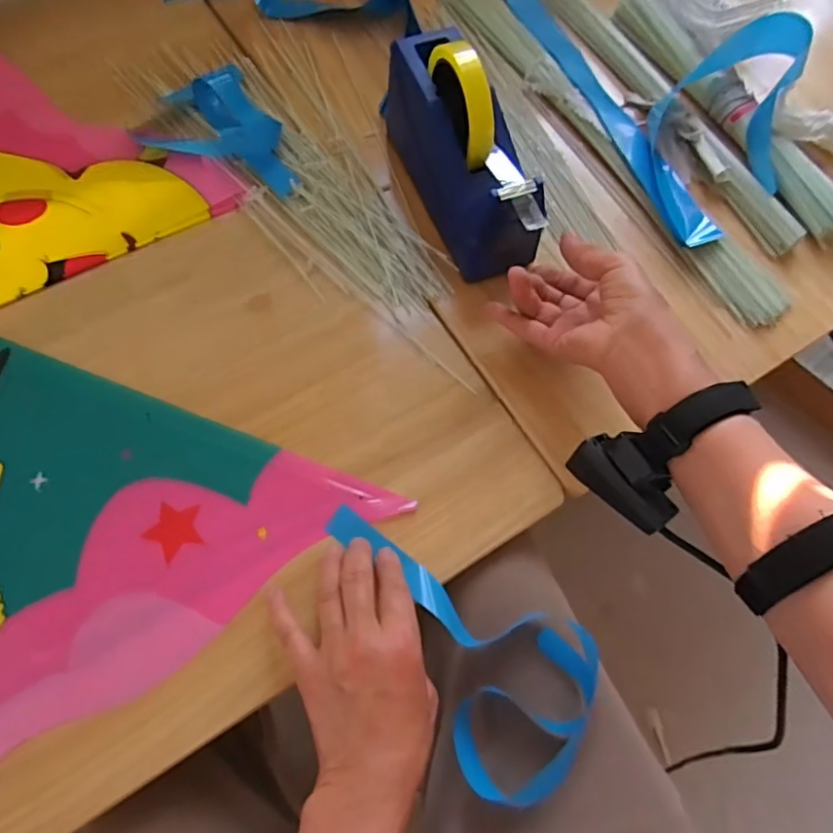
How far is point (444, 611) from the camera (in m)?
0.404
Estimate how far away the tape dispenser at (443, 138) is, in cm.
51.5
